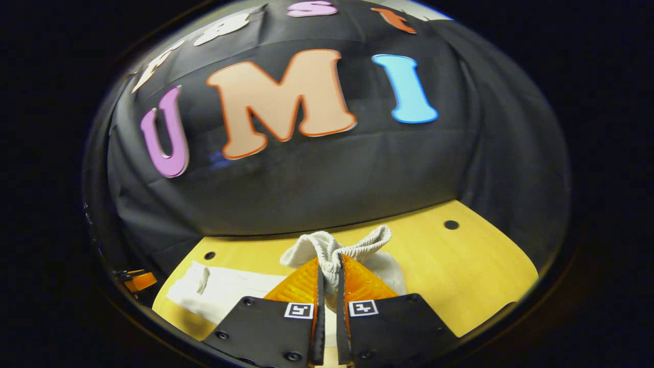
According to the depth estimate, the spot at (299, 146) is 42.9 cm from the camera.
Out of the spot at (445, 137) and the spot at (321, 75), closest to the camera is the spot at (321, 75).
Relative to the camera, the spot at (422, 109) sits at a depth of 38.5 cm.
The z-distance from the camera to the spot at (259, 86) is 32.9 cm.
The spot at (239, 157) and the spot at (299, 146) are 18.4 cm apart.
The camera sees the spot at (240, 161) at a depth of 43.2 cm.
